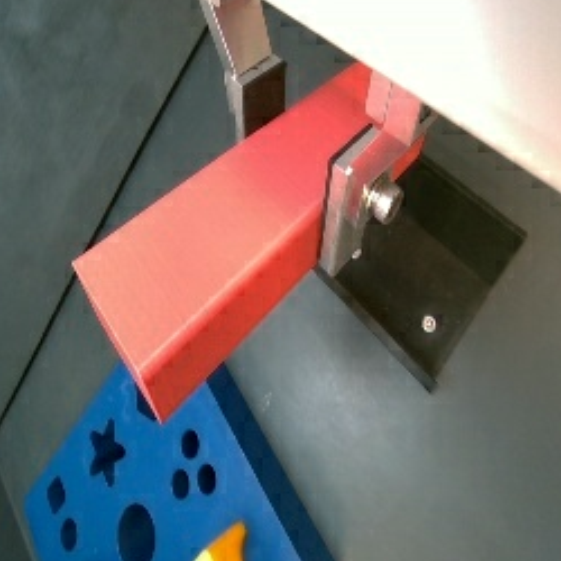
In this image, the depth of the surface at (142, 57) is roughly 16 inches.
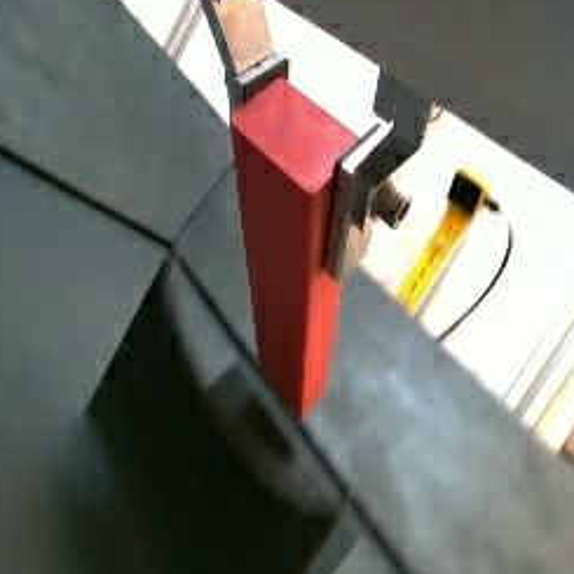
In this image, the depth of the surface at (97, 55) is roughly 16 inches.
